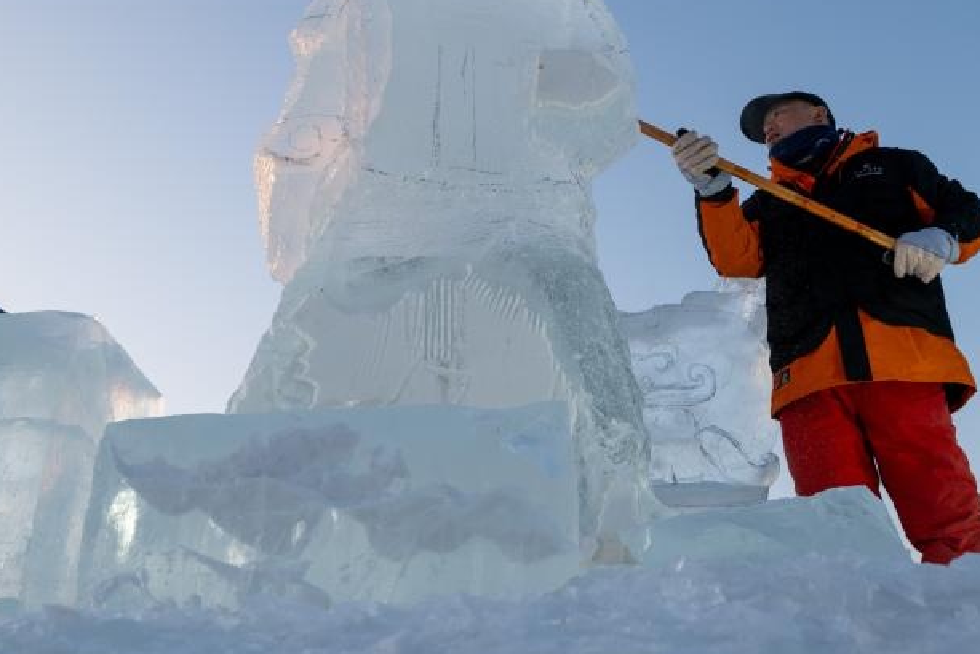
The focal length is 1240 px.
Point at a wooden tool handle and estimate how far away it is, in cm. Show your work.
Pixel: (780, 194)
Opposite edges: (637, 120), (892, 245)
Apparent span = √((892 − 637)² + (245 − 120)²) = 284 px
Physical span ≈ 81.2 cm
Distance = focal length × physical span ÷ apparent span = 1240 × 81.2 ÷ 284 = 354.5 cm
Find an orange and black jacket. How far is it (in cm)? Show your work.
Pixel: (848, 271)
Opposite edges: (772, 162), (960, 405)
Apparent span = √((960 − 772)² + (405 − 162)²) = 307 px
Physical span ≈ 93.9 cm
Distance = focal length × physical span ÷ apparent span = 1240 × 93.9 ÷ 307 = 379.3 cm
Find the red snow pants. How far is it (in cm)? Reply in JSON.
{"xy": [892, 459], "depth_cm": 359.8}
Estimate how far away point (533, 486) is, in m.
2.355
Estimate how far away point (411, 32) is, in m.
3.456
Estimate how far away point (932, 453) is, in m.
3.552
